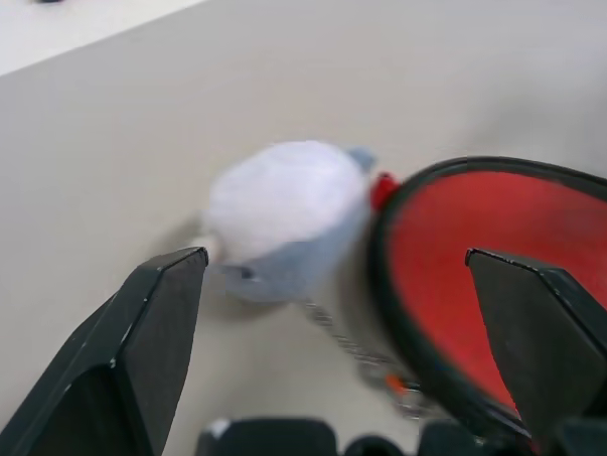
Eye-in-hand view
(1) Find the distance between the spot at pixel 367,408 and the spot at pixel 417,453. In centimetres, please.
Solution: 11 centimetres.
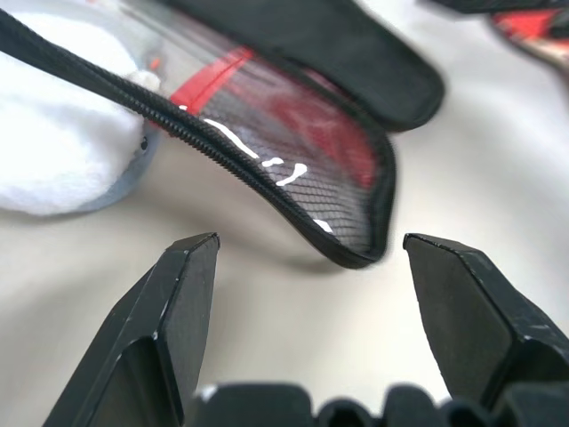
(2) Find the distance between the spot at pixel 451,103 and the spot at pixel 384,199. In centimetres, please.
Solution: 14 centimetres.
